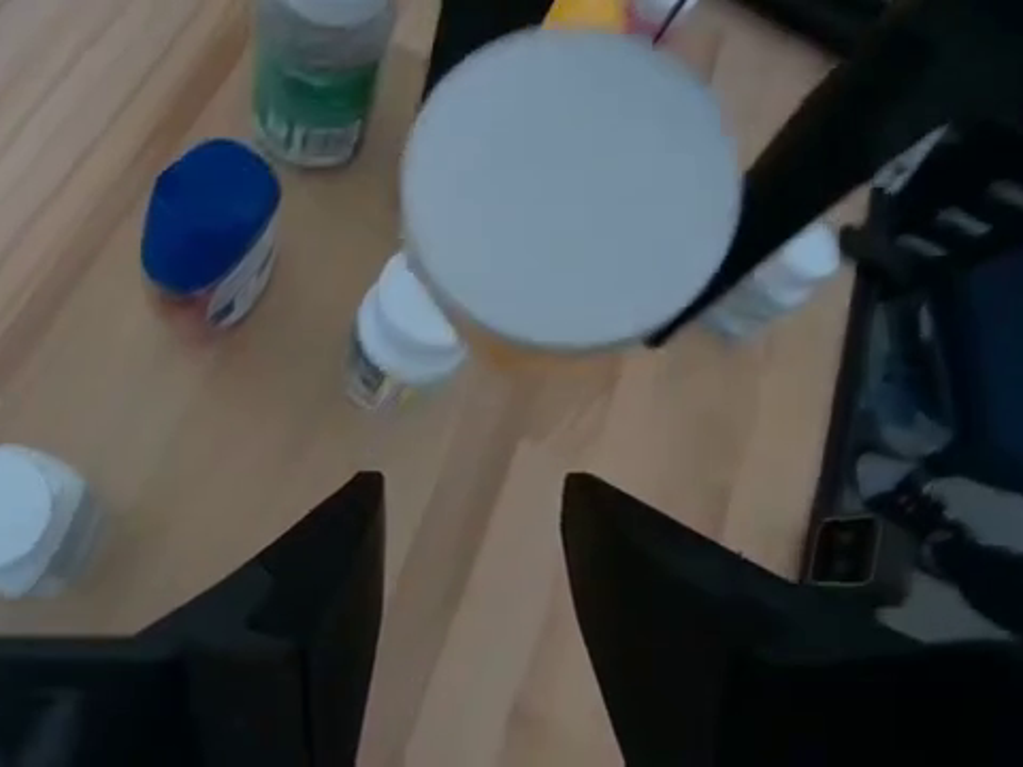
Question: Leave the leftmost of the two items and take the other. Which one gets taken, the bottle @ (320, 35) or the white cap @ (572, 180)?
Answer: the white cap

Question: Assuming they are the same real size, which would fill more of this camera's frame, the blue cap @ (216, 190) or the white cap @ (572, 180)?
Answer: the white cap

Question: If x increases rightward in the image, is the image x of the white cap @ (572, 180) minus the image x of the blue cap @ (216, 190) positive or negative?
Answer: positive

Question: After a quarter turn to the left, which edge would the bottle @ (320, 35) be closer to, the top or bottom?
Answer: bottom

